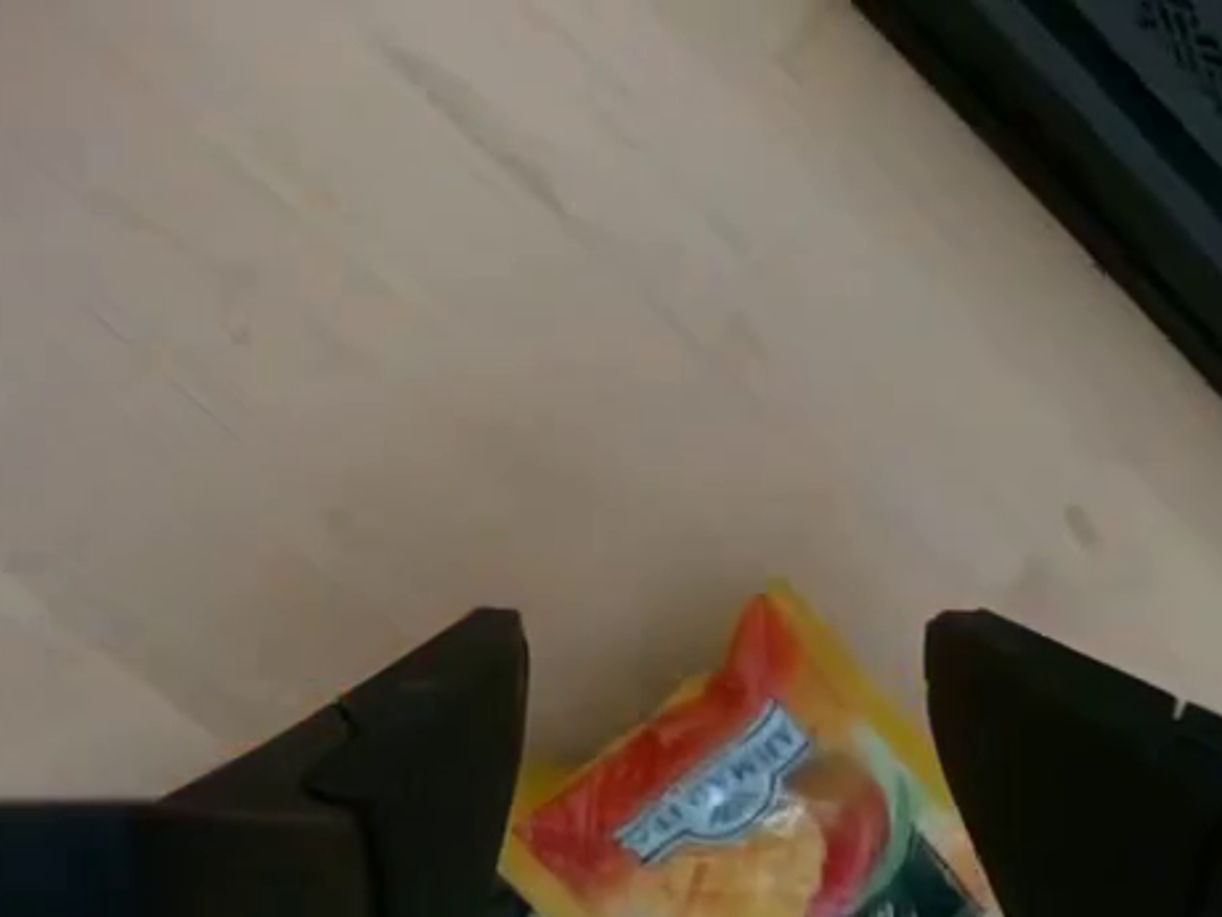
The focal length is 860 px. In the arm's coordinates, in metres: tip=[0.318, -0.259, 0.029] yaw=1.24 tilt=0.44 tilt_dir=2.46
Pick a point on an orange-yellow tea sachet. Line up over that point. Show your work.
Orange-yellow tea sachet: at (735, 793)
Spot straight below the gripper: (679, 606)
Offset right in the picture ~ 0.006 m
Offset up in the picture ~ -0.026 m
Picture right, in the arm's axes = (cos(yaw), sin(yaw)) = (cos(1.24), sin(1.24)) = (0.325, 0.946)
Picture up, in the arm's axes = (-sin(yaw), cos(yaw)) = (-0.946, 0.325)
Move = offset right * picture right + offset up * picture up = 0.006 * (0.325, 0.946) + (-0.026) * (-0.946, 0.325) = (0.027, -0.003) m
New position = tip + move = (0.318, -0.259) + (0.027, -0.003) = (0.345, -0.262) m
Length of the move = sqrt(0.027**2 + (-0.003)**2) = 0.027 m
Already lined up (within 0.02 m)? 0.027 >= 0.02, so no
